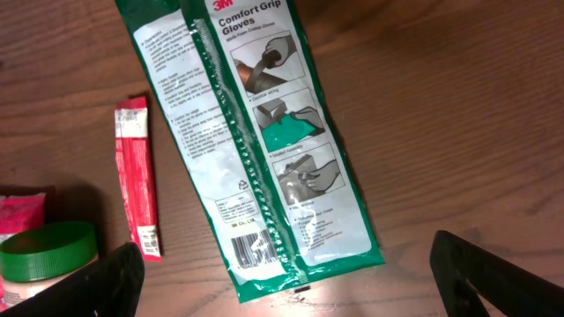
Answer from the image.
Input: Viewed upside down, would the green-lidded jar look higher in the photo than the red packet at <132, 111>?
Output: yes
Input: If you counted objects on each side of the photo's vertical midline, which side's count, left or right, would leave out the green-lidded jar?
Output: right
Input: Were the red packet at <132, 111> exchanged with an item placed at the very middle of the picture, in which direction, left or right, would the red packet at <132, 111> be carried?
Output: right
Input: In a mirrored copy of the camera image, which side of the green glove pack would the green-lidded jar appear on: right or left?
Output: right
Input: If the green glove pack is struck on the side facing away from the red packet at <132, 111>, which way does it get knocked from the camera's view, right or left?
Output: left
Input: Calling sorted(objects, key=lambda o: o.y) on pixel coordinates with y pointing down, which is last, the red packet at <132, 111> or the green-lidded jar?
Output: the green-lidded jar
